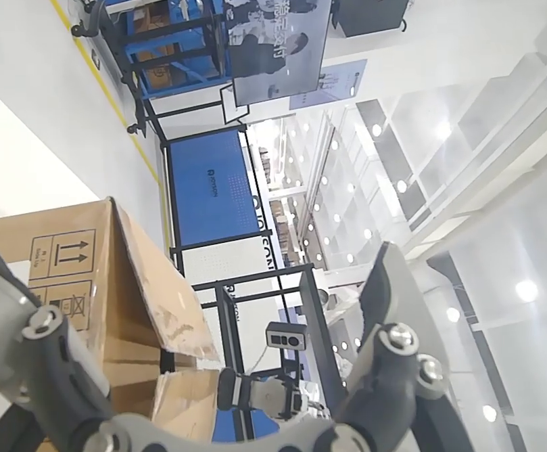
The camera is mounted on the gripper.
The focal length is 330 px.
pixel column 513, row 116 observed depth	413 cm
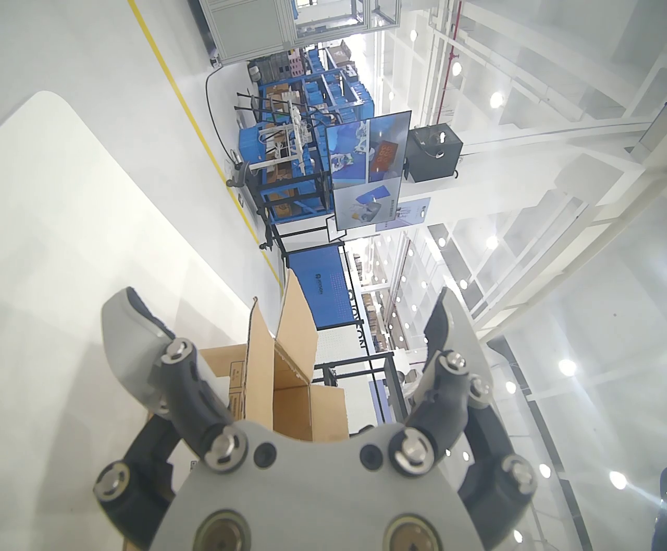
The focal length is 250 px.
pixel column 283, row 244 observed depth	424 cm
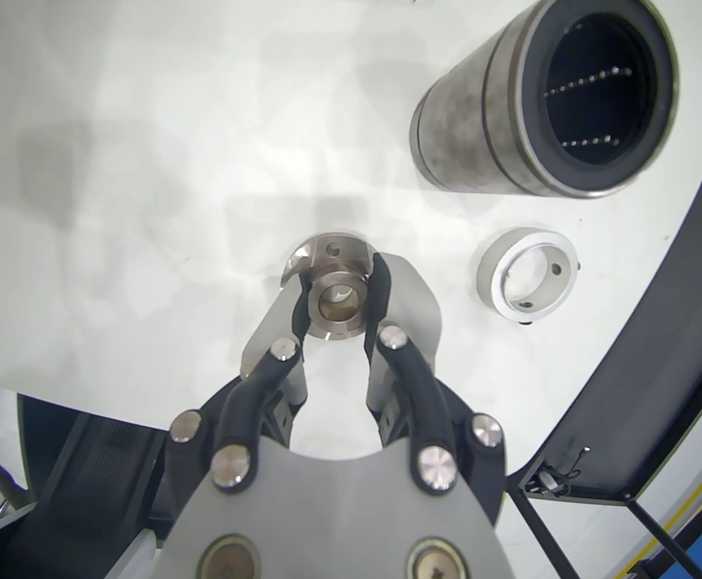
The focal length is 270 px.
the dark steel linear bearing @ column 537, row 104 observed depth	6 cm
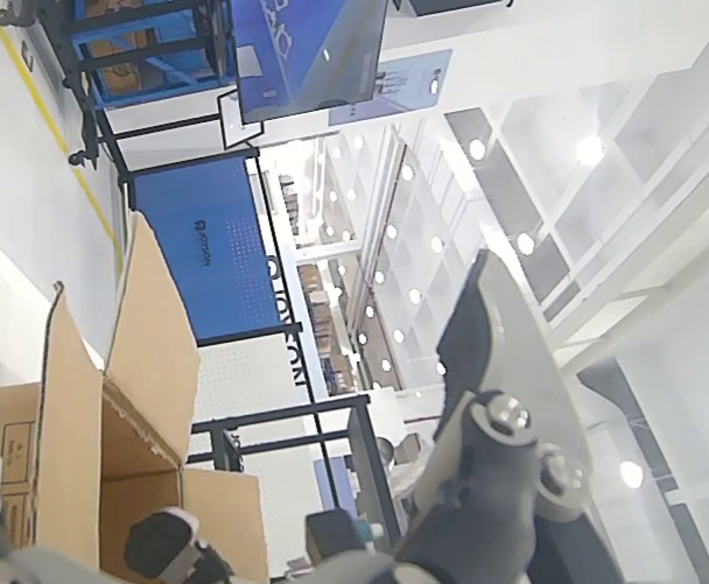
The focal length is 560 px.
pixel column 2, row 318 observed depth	50 cm
